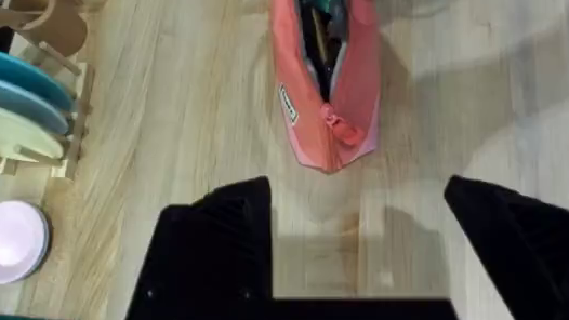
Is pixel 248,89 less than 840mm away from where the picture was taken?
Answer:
yes
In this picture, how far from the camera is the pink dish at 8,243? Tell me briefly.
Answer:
377mm.
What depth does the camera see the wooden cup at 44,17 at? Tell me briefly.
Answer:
Its depth is about 385mm.
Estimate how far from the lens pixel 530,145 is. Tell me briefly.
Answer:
Roughly 370mm from the viewpoint.
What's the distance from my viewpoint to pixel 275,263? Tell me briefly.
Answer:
About 362mm from the camera.
